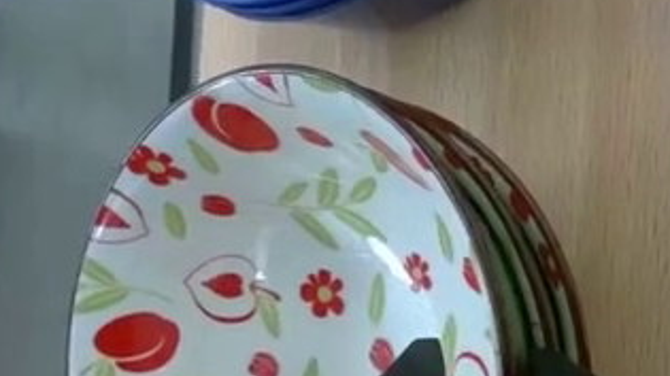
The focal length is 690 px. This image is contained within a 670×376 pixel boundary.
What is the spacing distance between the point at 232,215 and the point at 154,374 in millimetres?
42

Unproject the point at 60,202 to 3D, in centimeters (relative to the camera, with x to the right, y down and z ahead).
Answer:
(-81.5, 5.2, 220.0)

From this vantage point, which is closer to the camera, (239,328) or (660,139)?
(239,328)

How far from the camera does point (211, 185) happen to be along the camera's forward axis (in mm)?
161

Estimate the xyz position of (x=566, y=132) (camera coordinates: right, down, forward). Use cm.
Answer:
(7.8, -1.9, 22.7)

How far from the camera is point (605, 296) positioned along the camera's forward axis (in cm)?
21.0

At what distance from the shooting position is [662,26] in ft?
0.703

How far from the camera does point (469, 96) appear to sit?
0.249 meters

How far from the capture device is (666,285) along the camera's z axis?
19.8 centimetres

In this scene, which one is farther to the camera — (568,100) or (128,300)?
(568,100)

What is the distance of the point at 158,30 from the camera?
2062 millimetres

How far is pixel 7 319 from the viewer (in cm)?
226.4

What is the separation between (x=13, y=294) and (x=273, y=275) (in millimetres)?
2336

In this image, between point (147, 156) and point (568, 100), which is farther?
point (568, 100)

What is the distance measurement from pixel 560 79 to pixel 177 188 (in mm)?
137

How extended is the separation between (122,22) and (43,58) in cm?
39.0

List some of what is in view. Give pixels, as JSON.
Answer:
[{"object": "top patterned bowl", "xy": [475, 345]}]

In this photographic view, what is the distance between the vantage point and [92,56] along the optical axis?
2.236m
